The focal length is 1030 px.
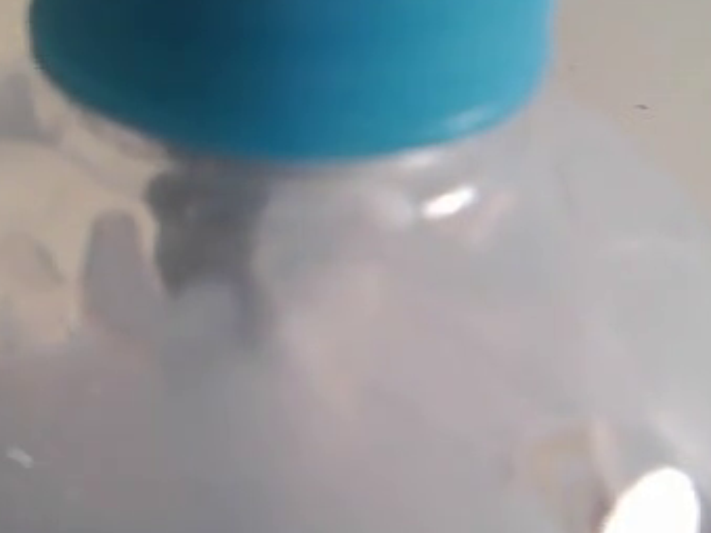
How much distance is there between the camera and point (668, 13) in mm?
501

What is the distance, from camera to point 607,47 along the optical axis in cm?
51.6

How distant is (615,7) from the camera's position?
1.651 feet

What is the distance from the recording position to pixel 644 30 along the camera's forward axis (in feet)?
1.667

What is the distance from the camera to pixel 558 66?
20.71 inches

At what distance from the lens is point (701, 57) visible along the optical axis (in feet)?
1.677
